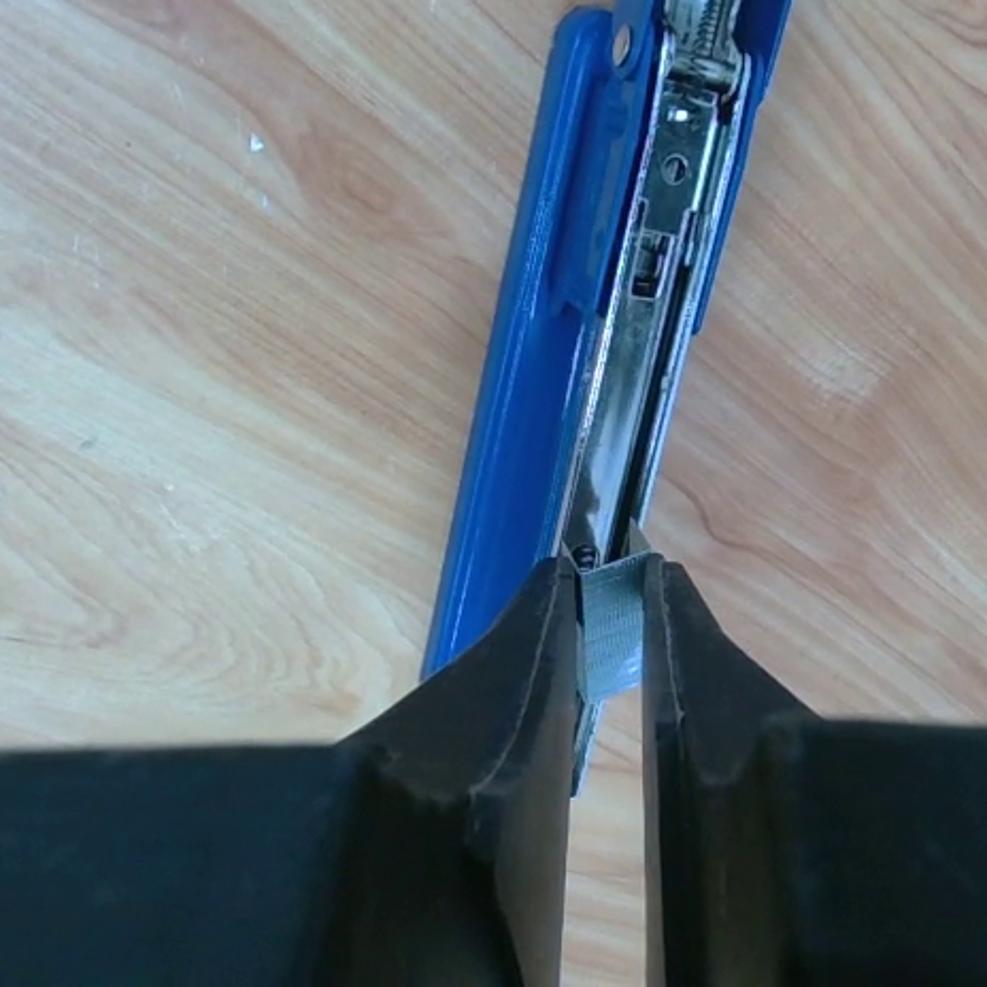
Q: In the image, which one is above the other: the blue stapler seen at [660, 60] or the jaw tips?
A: The blue stapler seen at [660, 60].
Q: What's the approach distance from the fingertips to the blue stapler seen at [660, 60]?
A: Approximately 2.1 inches.
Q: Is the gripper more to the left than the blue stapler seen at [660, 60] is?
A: yes
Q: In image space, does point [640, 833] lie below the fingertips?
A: Yes.
